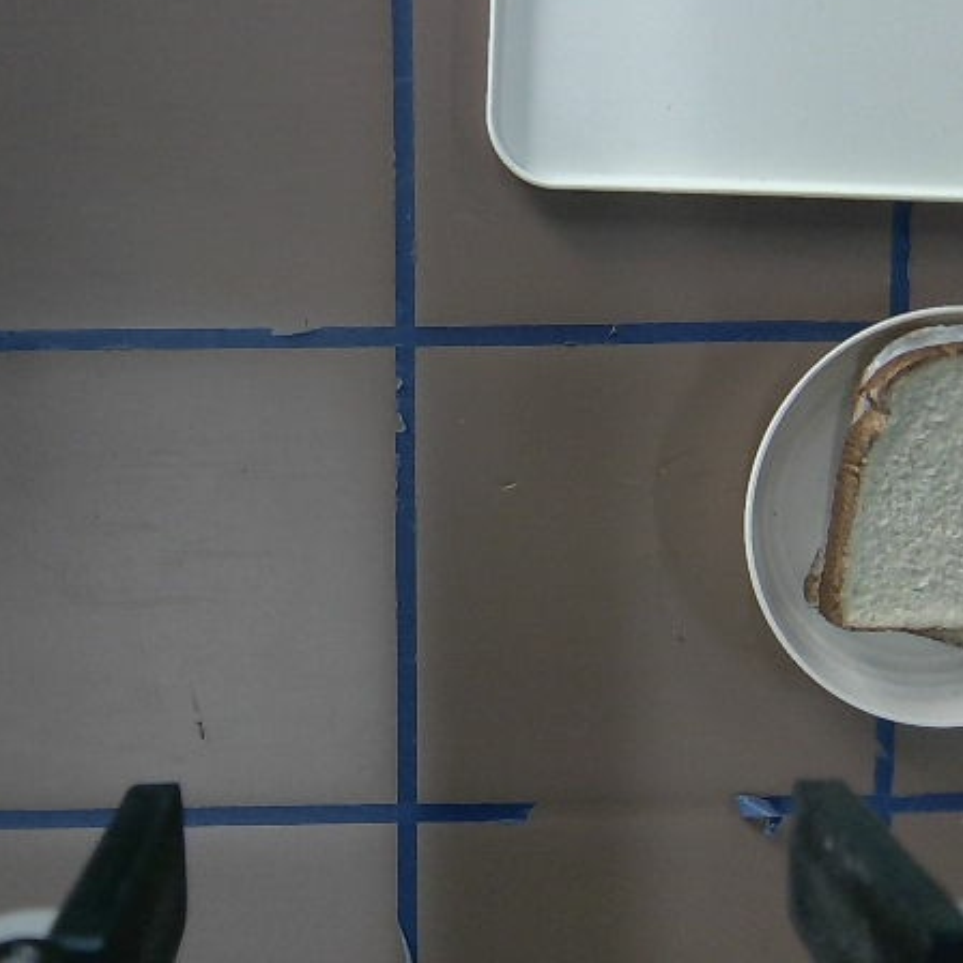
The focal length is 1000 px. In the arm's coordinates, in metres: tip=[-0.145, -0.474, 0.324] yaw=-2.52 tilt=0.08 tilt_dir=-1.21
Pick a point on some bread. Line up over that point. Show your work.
Bread: pixel (961, 463)
Where the gripper would land: (419, 545)
Error right in the image ≈ 0.241 m
Error up in the image ≈ 0.038 m
Image right, in the arm's axes = (cos(yaw), sin(yaw)) = (cos(-2.52), sin(-2.52)) = (-0.813, -0.582)
Image up, in the arm's axes = (-sin(yaw), cos(yaw)) = (0.582, -0.813)
Move = error right × image right + error up × image up = 0.241 × (-0.813, -0.582) + 0.038 × (0.582, -0.813) = (-0.174, -0.171) m
New position = tip + move = (-0.145, -0.474) + (-0.174, -0.171) = (-0.319, -0.645) m
Length of the move = √((-0.174)² + (-0.171)²) = 0.244 m
Lined up to begin with (within 0.02 m)? 0.244 ≥ 0.02, so no
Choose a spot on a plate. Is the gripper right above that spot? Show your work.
Plate: pixel (903, 678)
Where the gripper would land: (419, 545)
Error right in the image ≈ 0.236 m
Error up in the image ≈ -0.069 m
Image right, in the arm's axes = (cos(yaw), sin(yaw)) = (cos(-2.52), sin(-2.52)) = (-0.813, -0.582)
Image up, in the arm's axes = (-sin(yaw), cos(yaw)) = (0.582, -0.813)
Move = error right × image right + error up × image up = 0.236 × (-0.813, -0.582) + (-0.069) × (0.582, -0.813) = (-0.232, -0.081) m
New position = tip + move = (-0.145, -0.474) + (-0.232, -0.081) = (-0.377, -0.555) m
Length of the move = √((-0.232)² + (-0.081)²) = 0.246 m
Lined up (within 0.02 m)? 0.246 ≥ 0.02, so no
